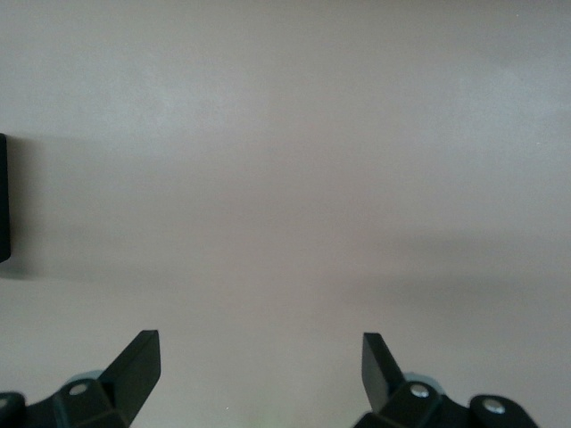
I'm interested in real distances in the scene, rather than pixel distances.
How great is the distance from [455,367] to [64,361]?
728 millimetres

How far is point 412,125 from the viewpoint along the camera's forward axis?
0.543 meters

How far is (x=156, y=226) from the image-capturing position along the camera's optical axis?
0.594 metres

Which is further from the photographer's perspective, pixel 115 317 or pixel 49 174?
pixel 115 317

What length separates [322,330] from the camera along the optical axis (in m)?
0.615

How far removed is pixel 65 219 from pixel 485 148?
71.5 cm

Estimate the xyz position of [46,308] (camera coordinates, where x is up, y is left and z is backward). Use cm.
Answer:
(-17.3, 44.6, -63.3)

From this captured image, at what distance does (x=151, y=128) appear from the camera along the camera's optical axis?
0.564 meters

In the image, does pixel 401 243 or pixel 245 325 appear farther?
pixel 245 325

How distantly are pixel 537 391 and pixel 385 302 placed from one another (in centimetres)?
32.5

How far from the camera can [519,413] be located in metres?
0.094

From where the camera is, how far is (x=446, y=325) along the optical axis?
0.602 meters

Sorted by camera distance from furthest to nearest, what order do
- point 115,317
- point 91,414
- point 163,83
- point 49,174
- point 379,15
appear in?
1. point 115,317
2. point 49,174
3. point 163,83
4. point 379,15
5. point 91,414

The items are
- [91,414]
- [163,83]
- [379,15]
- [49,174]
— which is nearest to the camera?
[91,414]

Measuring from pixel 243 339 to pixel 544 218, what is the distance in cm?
55.2

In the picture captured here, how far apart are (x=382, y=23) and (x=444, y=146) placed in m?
0.212

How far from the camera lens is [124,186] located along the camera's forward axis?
1.915 feet

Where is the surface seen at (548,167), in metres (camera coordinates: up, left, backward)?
(0.077, -0.415, -0.545)

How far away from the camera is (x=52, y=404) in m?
0.104

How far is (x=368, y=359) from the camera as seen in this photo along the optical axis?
0.143 m

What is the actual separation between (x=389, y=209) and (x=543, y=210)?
25.0 centimetres

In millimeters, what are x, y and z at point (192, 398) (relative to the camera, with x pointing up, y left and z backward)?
(-349, 182, -653)
